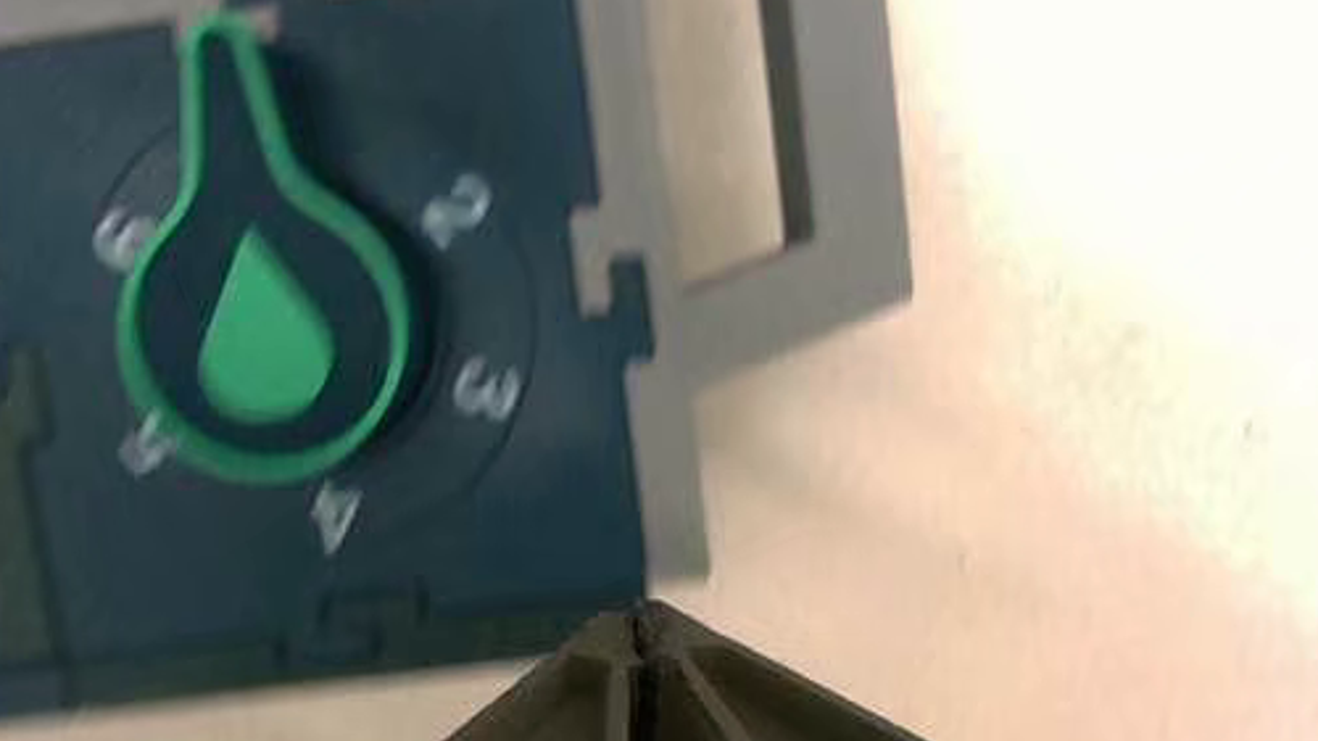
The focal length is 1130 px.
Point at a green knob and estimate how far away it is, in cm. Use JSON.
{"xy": [262, 317], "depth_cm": 16.1}
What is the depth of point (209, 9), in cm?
17.6
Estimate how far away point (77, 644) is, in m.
0.190
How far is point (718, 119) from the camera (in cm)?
25.1
